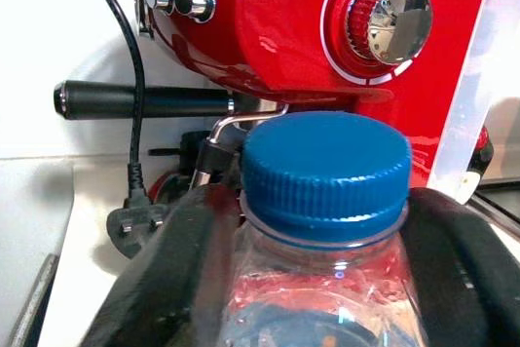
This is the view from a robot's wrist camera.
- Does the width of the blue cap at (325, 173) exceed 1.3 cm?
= yes
